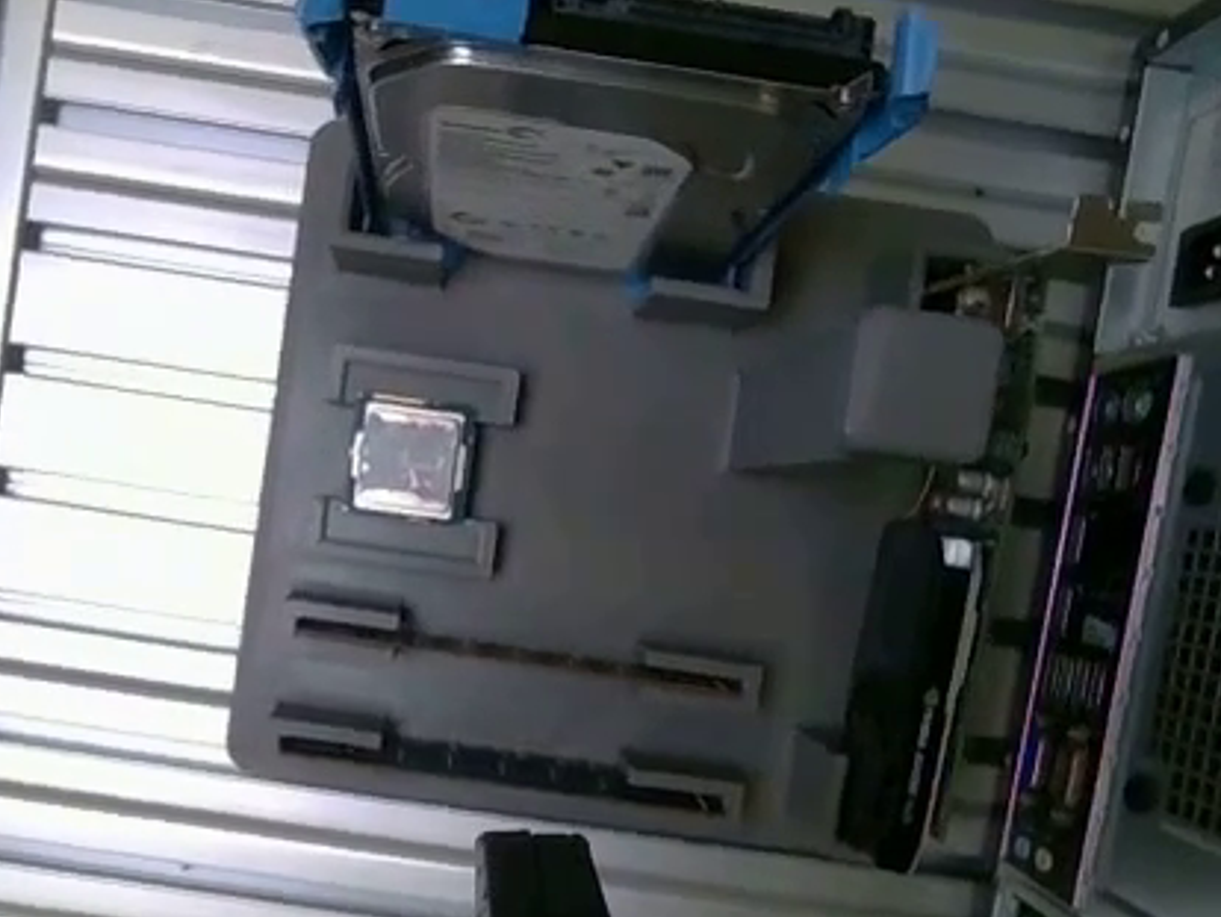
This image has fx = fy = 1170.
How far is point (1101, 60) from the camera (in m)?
0.366
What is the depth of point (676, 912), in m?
0.379
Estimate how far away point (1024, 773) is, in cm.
36.0
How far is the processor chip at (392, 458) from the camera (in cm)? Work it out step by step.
True size ≈ 3.5 cm
Opposite edges: (351, 456), (466, 463)
Size in pixels = √((466 − 351)² + (463 − 456)²) = 115 px
Distance from the camera = focal length × true size ÷ size in pixels = 1170 × 3.5 ÷ 115 = 35.6 cm
